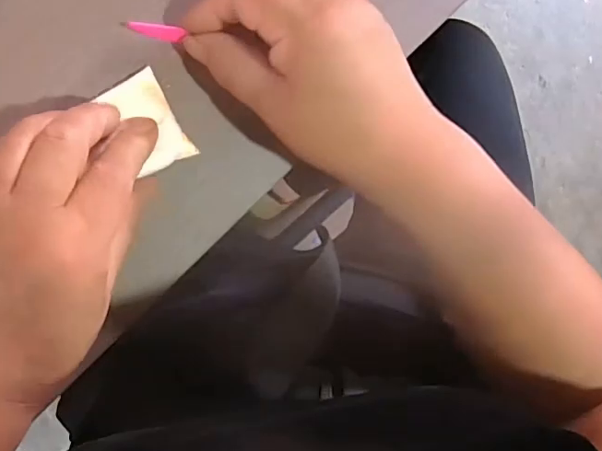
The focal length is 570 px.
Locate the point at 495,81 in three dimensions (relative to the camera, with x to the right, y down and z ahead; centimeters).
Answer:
(18.6, -13.6, 50.4)

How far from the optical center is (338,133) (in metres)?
0.24

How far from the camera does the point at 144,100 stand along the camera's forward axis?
0.880 feet

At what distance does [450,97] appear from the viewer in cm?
49.7

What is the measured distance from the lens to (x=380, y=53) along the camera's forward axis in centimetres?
24.1

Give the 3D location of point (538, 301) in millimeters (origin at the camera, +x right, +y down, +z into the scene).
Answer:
(119, 36, 263)

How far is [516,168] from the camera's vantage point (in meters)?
0.49

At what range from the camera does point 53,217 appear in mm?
212

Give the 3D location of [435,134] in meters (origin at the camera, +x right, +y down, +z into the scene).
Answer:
(0.062, -0.042, 0.254)

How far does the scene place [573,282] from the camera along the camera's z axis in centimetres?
26.7

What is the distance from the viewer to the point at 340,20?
22.6 centimetres

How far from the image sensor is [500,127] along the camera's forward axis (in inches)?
19.41
